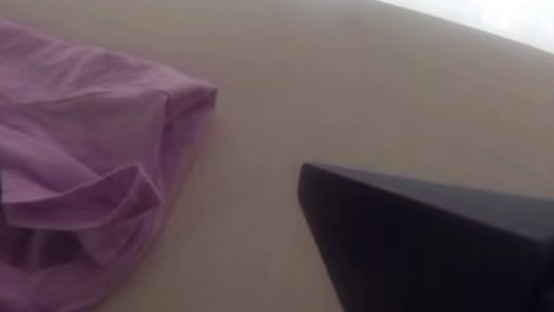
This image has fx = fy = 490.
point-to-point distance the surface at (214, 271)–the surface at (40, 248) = 4.0 inches.
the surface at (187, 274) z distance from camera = 11.2 inches.
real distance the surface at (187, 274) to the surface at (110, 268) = 1.8 inches.
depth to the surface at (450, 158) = 14.2 inches.
